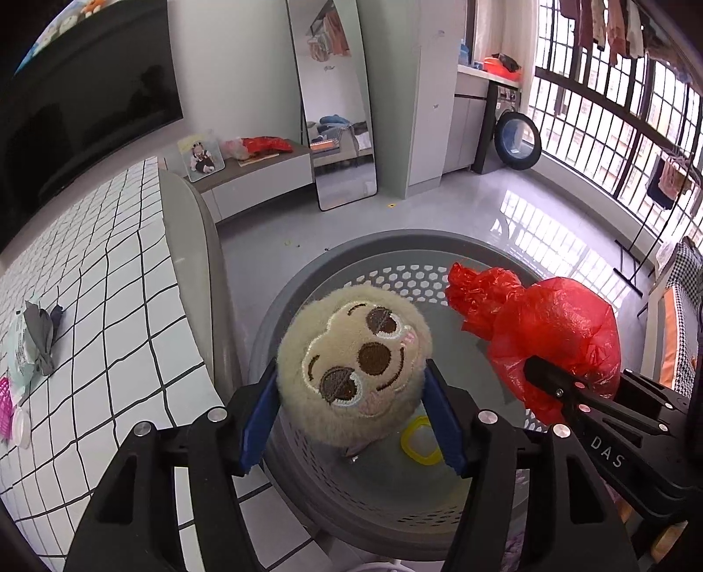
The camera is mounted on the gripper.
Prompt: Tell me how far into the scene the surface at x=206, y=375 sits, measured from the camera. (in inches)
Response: 5.0

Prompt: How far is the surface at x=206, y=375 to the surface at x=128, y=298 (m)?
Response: 0.115

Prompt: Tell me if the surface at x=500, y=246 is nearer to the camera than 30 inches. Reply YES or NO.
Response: NO

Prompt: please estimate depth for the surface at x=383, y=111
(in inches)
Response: 50.6

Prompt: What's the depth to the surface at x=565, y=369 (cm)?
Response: 11.6

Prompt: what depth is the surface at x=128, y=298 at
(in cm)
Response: 16.3

